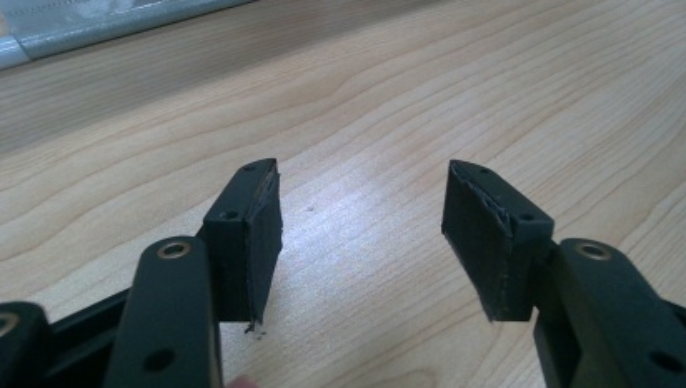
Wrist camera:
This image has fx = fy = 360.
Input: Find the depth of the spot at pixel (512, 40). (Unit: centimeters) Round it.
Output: 22 cm
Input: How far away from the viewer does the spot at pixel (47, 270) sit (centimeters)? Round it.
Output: 12 cm
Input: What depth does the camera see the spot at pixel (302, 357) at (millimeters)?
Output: 122 mm
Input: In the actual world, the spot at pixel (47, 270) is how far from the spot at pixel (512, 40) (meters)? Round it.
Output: 0.26 m
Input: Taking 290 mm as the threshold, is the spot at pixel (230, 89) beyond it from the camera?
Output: no
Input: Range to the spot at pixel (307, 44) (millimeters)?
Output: 192 mm
